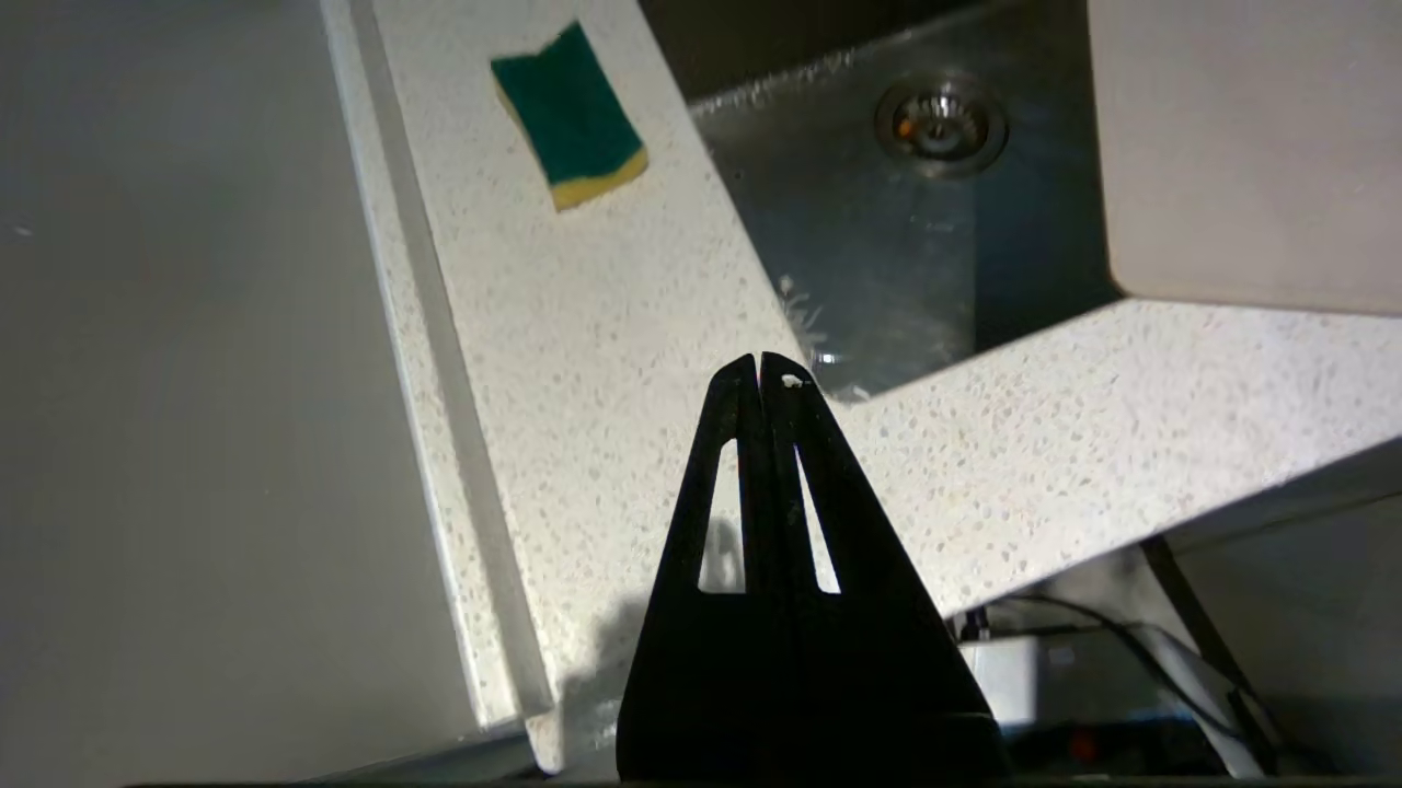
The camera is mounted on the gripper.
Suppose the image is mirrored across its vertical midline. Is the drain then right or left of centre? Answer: Left
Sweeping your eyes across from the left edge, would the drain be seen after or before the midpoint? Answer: After
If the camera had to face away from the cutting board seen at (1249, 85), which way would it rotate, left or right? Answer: Left
